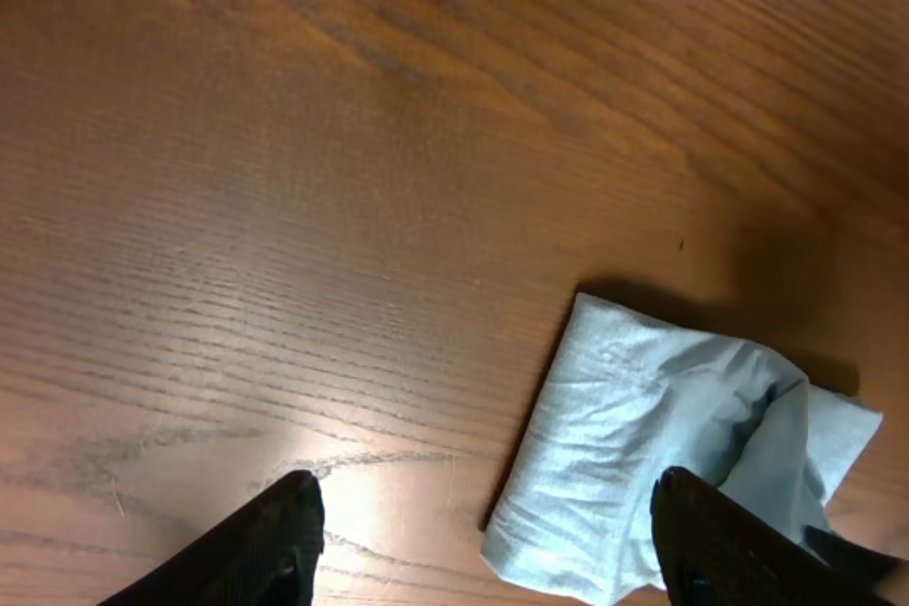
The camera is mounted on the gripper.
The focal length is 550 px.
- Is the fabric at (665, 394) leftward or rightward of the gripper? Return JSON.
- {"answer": "right"}
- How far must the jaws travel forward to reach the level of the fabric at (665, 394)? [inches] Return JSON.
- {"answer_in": 6.3}
